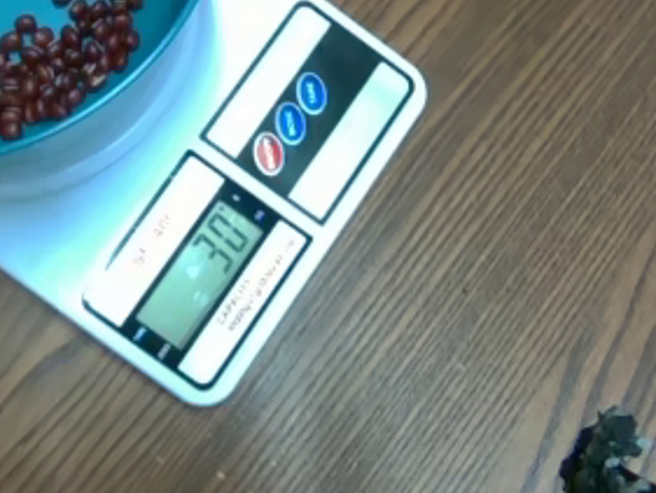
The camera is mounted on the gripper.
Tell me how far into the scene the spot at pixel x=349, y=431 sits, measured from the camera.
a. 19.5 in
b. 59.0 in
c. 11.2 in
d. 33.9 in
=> c
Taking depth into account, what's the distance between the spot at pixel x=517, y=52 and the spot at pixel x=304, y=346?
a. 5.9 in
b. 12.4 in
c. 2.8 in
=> a
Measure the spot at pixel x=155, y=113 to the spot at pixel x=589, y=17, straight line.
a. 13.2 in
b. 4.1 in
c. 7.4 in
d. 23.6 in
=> c
